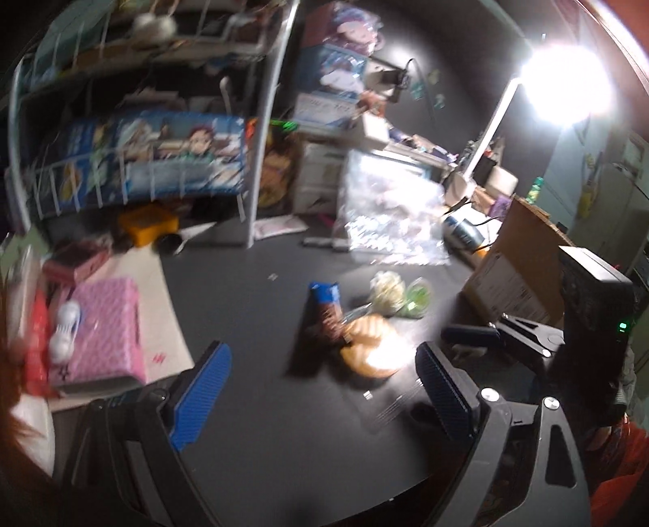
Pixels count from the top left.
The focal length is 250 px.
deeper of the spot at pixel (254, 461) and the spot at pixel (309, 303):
the spot at pixel (309, 303)
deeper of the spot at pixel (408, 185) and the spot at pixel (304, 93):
the spot at pixel (408, 185)
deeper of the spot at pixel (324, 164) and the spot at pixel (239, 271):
the spot at pixel (324, 164)
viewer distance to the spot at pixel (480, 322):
31.7 centimeters
